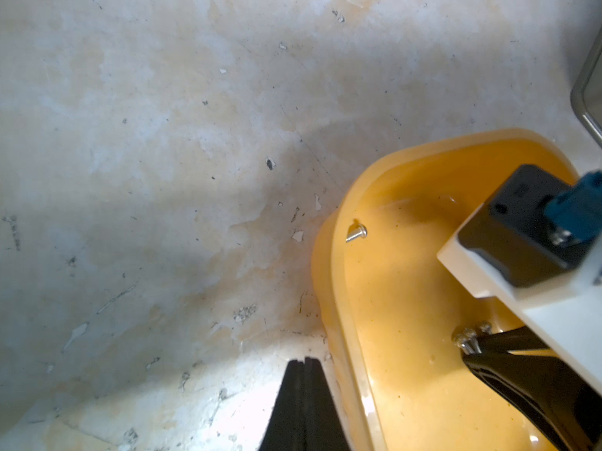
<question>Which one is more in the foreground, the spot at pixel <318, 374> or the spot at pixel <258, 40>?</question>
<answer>The spot at pixel <318, 374>.</answer>
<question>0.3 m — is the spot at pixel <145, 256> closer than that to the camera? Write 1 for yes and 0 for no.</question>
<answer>1</answer>
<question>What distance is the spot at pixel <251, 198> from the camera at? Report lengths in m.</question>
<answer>0.160 m.</answer>
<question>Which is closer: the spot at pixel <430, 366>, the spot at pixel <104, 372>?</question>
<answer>The spot at pixel <104, 372>.</answer>
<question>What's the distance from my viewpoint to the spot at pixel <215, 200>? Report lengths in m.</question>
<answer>0.155 m.</answer>
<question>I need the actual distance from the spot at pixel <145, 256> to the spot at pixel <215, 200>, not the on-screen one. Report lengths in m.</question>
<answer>0.046 m.</answer>
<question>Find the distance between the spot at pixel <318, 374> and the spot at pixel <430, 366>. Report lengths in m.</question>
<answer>0.128 m.</answer>
